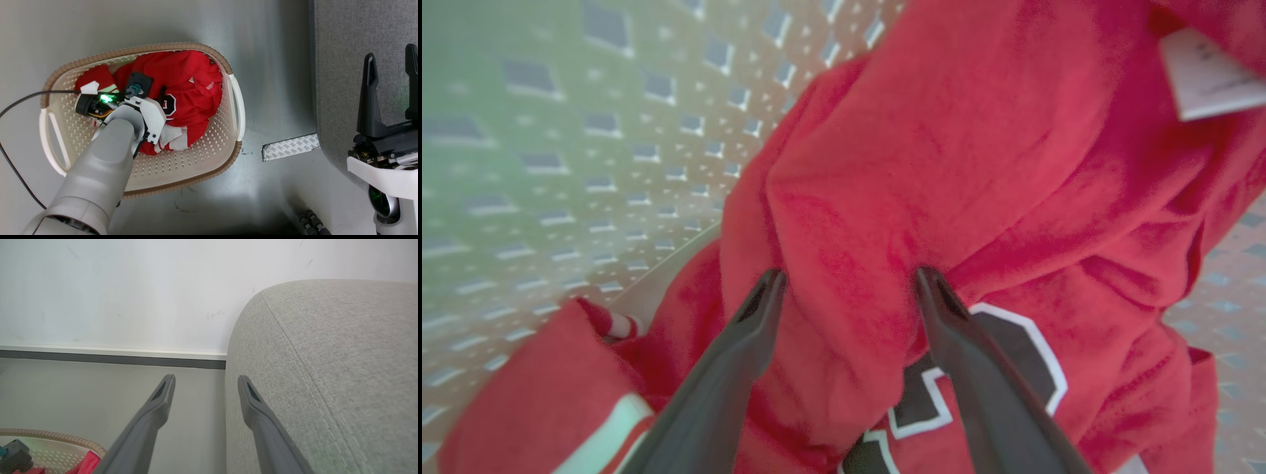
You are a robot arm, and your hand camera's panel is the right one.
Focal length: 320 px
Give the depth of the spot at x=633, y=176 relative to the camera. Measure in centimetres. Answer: 8.9 centimetres
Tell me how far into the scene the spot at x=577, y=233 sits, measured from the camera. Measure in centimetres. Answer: 9.2 centimetres
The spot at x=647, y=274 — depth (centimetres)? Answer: 14.2 centimetres
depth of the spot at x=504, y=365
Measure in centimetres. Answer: 10.1 centimetres
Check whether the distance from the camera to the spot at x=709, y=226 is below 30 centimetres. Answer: yes
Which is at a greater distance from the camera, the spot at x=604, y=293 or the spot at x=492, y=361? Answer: the spot at x=604, y=293
